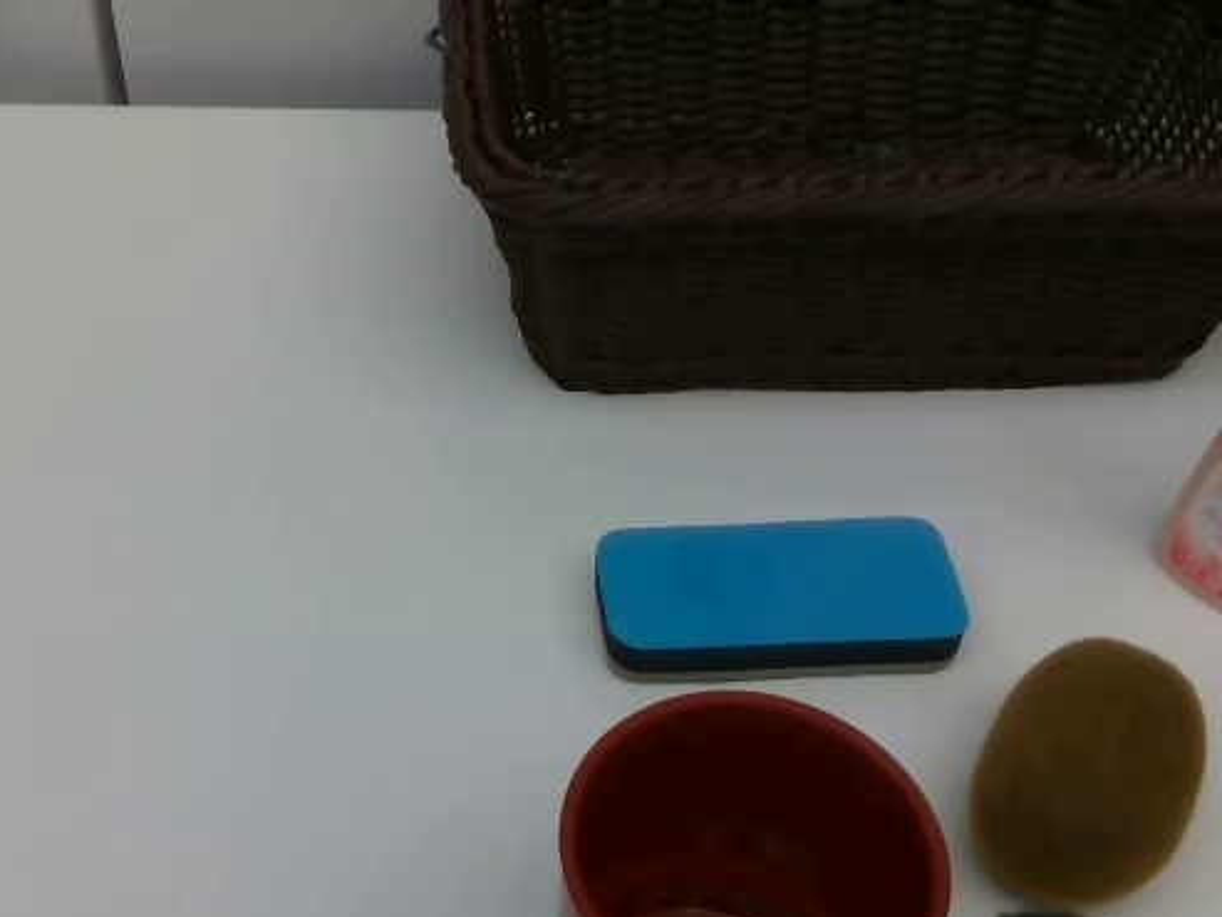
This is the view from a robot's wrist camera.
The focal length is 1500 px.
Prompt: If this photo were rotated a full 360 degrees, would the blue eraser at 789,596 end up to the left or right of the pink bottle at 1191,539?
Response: left

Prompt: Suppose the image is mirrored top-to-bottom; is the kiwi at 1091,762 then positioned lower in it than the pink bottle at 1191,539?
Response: no

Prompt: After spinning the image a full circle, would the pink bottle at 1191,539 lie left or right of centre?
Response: right

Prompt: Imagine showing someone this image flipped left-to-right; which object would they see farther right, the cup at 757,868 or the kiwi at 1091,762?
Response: the cup

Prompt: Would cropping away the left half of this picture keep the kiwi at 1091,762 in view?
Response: yes

